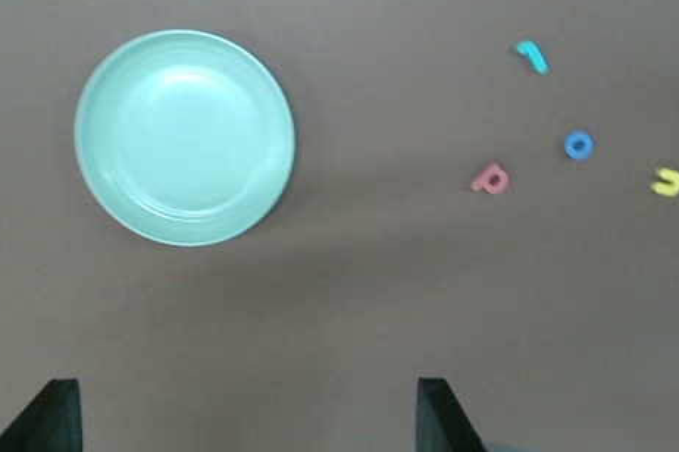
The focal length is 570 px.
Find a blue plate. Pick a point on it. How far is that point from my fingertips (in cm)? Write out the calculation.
Where the fingertips would meet: at (251, 391), depth ≈ 16.4 cm
Blue plate: at (185, 129), depth ≈ 53.6 cm
Forward = object depth - fingertip depth = 53.6 - 16.4 = 37.2 cm
Right of the fingertips ≈ -8.4 cm
Down from the fingertips ≈ -10.6 cm
Distance = sqrt(forward^2 + right^2 + down^2) = sqrt(37.2^2 + (-8.4)^2 + (-10.6)^2) = 39.6 cm
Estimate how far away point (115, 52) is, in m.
0.50
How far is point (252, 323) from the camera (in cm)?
57.5
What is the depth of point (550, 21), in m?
0.52
